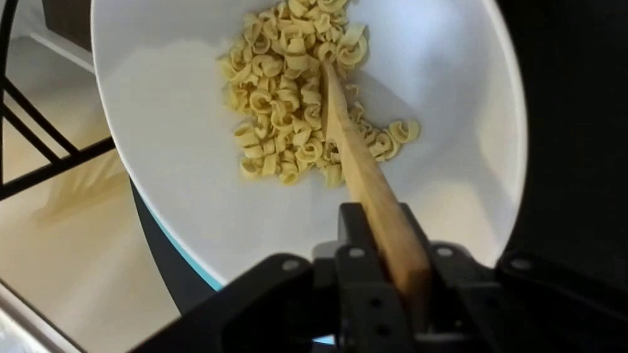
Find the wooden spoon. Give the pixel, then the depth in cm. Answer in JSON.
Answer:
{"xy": [368, 177], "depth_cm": 17.8}

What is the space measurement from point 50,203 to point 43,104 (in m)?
0.45

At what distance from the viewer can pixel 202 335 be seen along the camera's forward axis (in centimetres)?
9.3

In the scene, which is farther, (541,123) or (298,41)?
(298,41)

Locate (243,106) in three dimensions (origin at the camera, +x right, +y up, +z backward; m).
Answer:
(-0.062, 0.061, -0.403)

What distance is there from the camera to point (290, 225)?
0.40 metres

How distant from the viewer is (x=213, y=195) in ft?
1.28

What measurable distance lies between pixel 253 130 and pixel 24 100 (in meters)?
0.85

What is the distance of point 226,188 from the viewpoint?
39.8cm

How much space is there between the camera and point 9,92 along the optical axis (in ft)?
3.22

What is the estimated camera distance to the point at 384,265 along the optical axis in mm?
135

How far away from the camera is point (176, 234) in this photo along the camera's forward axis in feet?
1.22

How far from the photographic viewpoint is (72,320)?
102.1 cm

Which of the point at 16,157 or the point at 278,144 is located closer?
the point at 278,144

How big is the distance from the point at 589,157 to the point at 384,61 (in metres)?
0.16

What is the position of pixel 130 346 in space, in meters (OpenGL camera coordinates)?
(-0.407, -0.377, -0.997)

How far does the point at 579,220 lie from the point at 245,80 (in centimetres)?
28.5

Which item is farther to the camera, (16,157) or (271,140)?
(16,157)
